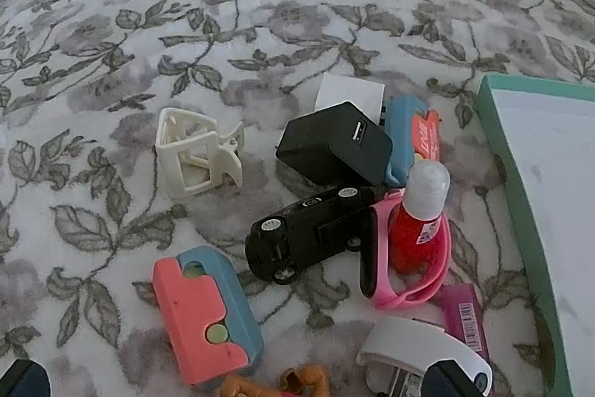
- If the column index for the black toy car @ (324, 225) were accidentally copied from the red bottle @ (415, 225), would it be too large or too small, with columns numbered left to right?
- Too large
- Facing the camera, which way do I nudge the red bottle @ (415, 225) so it gets nearer the black toy car, my left or right?
- Right
